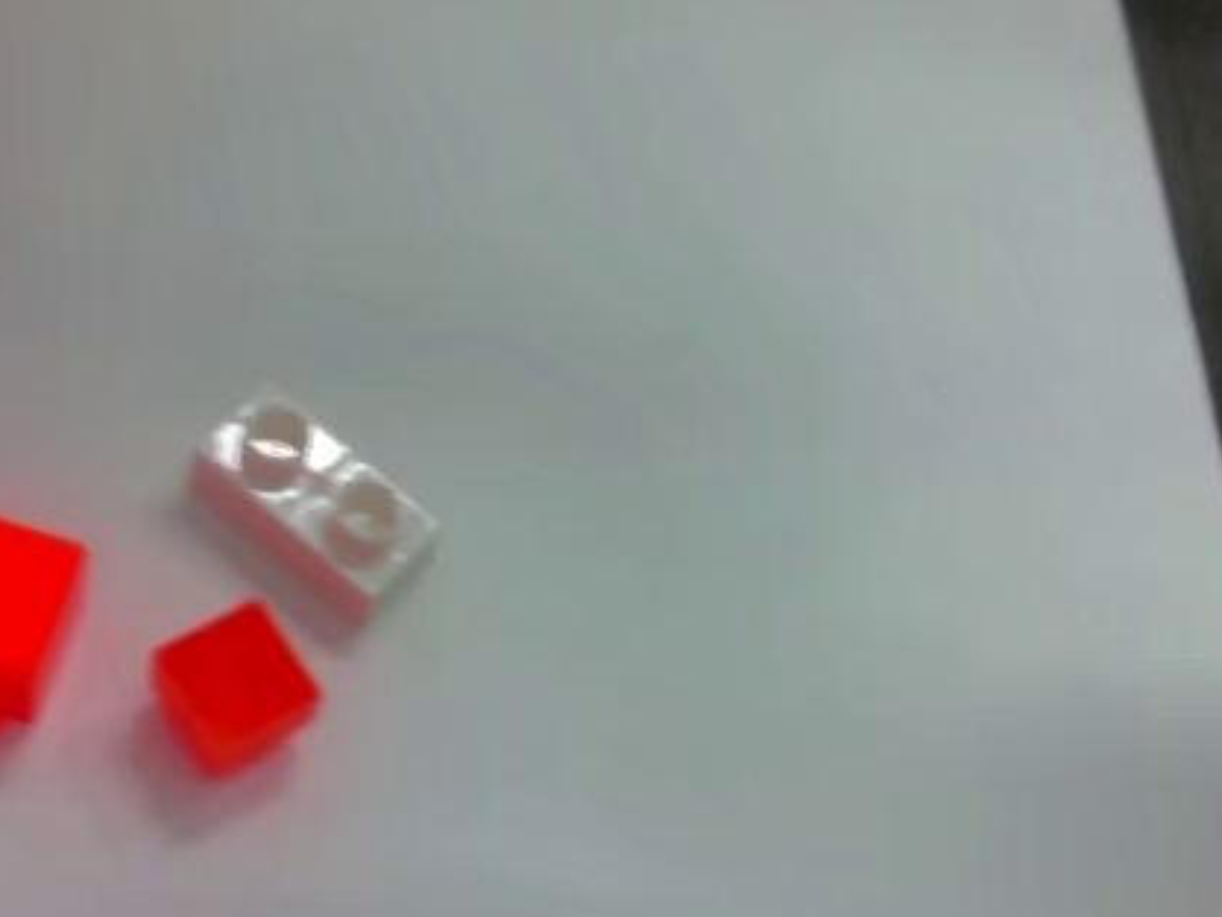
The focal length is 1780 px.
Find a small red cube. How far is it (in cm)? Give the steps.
Location: (232, 689)
Edges: (197, 631), (271, 754)
Size in pixels = sqrt((271 - 197)^2 + (754 - 631)^2) = 144 px
Real size: about 1.8 cm
Depth = focal length * real size / size in pixels = 1780 * 1.8 / 144 = 22.2 cm
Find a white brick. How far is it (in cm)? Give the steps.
Location: (317, 502)
Edges: (221, 425), (400, 577)
Size in pixels = sqrt((400 - 221)^2 + (577 - 425)^2) = 235 px
Real size: about 3.2 cm
Depth = focal length * real size / size in pixels = 1780 * 3.2 / 235 = 24.2 cm
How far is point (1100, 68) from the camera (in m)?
0.313
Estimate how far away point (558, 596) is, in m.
0.246
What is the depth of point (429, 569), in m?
0.243
